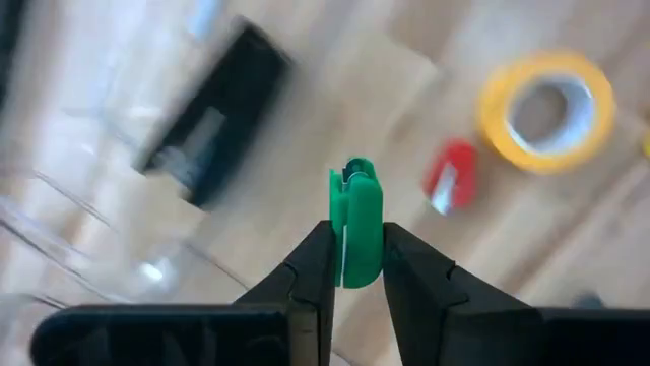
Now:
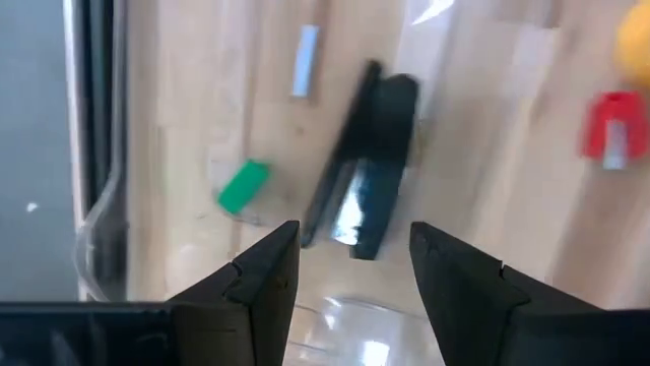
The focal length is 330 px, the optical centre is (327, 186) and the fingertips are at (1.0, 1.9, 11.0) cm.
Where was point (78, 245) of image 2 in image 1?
out of view
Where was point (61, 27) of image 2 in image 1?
out of view
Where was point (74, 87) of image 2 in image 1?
out of view
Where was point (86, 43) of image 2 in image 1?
out of view
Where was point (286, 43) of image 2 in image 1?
out of view
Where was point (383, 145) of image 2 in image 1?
[239, 103]
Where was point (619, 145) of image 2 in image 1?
[448, 189]
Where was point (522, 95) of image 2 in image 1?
[391, 108]
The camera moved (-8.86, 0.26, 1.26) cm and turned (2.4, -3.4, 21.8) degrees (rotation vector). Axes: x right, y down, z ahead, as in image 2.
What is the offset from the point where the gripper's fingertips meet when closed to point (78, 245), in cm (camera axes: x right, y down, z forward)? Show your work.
In image 1: out of view, so can't triangulate
Depth by eye ≈ 25.8 cm
Right of the camera ≈ -19.7 cm
Down from the camera ≈ 4.7 cm
From the fingertips = (right, down, depth) - fingertips = (-19.7, 4.7, 25.8) - (1.0, 1.9, 11.0) = (-20.7, 2.8, 14.8) cm
Between the fingers? no
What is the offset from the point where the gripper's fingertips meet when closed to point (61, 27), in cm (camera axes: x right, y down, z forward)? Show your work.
In image 1: out of view, so can't triangulate
Depth by eye ≈ 22.5 cm
Right of the camera ≈ -18.4 cm
Down from the camera ≈ -10.9 cm
From the fingertips = (right, down, depth) - fingertips = (-18.4, -10.9, 22.5) - (1.0, 1.9, 11.0) = (-19.4, -12.8, 11.5) cm
Between the fingers? no
